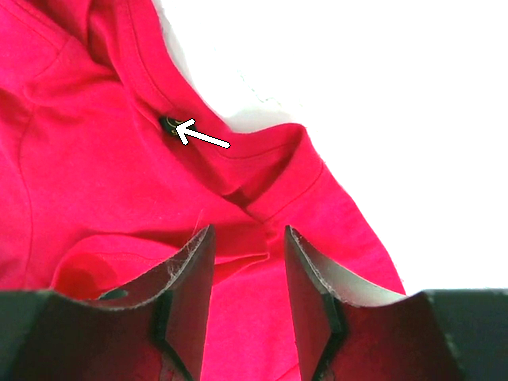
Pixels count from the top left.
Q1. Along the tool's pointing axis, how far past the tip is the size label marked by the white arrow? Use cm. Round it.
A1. 5 centimetres.

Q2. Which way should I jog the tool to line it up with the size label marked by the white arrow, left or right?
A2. Left.

